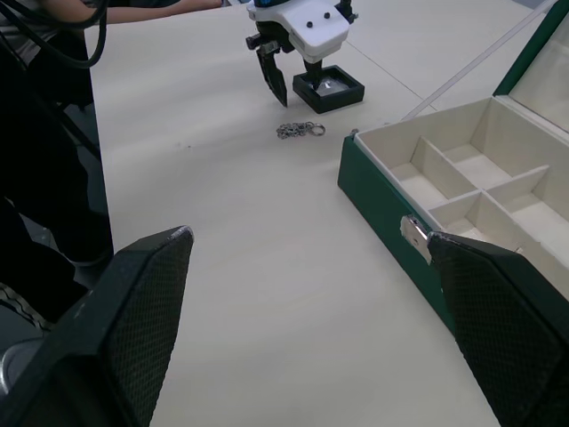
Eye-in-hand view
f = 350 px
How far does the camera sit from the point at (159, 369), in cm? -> Roughly 7.4 centimeters.
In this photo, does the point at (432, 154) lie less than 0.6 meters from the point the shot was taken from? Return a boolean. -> True
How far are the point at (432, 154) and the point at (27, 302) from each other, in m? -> I get 0.924 meters.
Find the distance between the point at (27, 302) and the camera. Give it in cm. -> 80.8 centimeters.
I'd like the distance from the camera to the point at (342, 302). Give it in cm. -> 25.7 centimeters or so.
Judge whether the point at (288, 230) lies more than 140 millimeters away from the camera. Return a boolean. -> True
